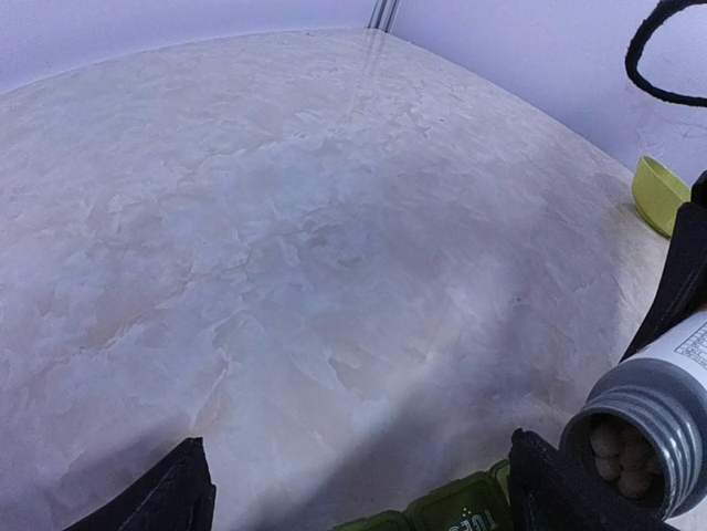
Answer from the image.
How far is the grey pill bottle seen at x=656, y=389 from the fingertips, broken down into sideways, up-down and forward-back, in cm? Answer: 7.6 centimetres to the right, 2.5 centimetres up and 0.9 centimetres back, relative to the hand.
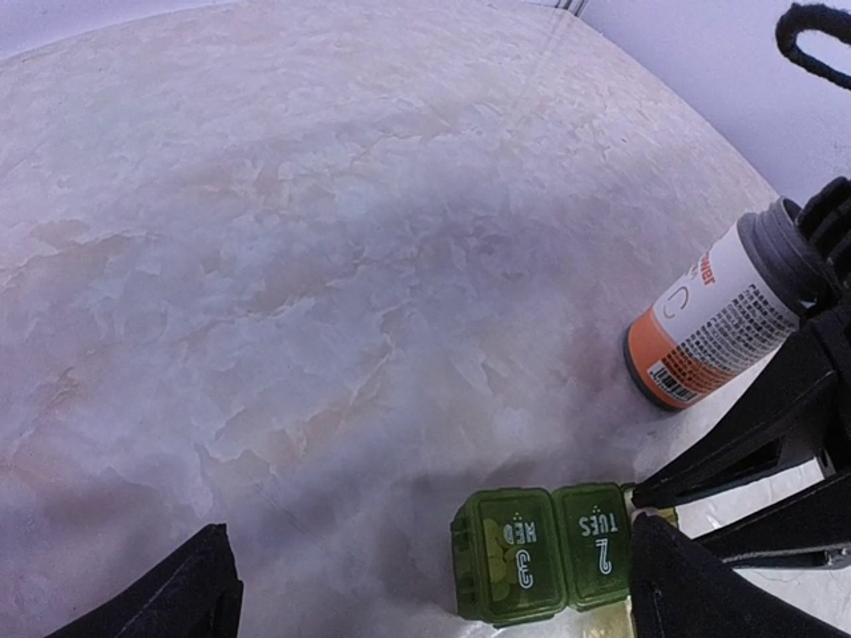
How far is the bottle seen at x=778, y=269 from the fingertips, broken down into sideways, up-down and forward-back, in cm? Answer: 12.7 centimetres to the right, 4.3 centimetres up and 6.8 centimetres forward, relative to the hand.
